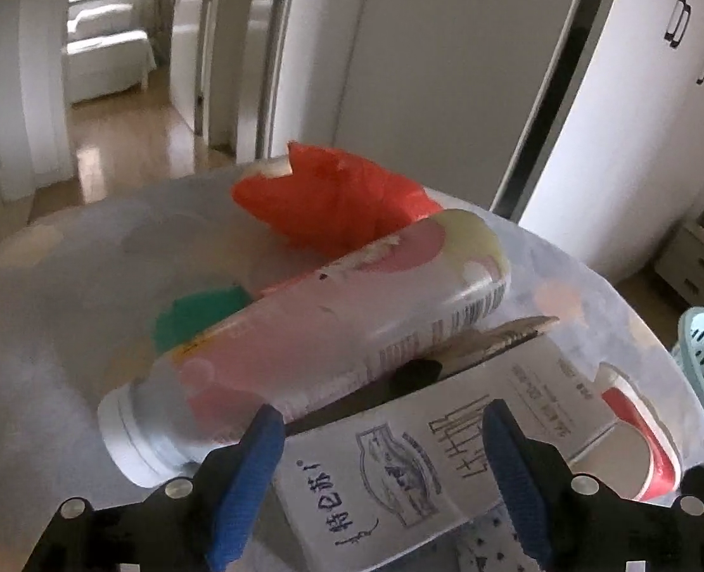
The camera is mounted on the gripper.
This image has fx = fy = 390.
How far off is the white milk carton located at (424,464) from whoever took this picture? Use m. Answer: About 0.113 m from the camera.
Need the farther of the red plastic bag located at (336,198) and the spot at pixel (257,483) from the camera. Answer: The red plastic bag located at (336,198).
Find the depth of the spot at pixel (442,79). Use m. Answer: About 0.636 m from the camera.
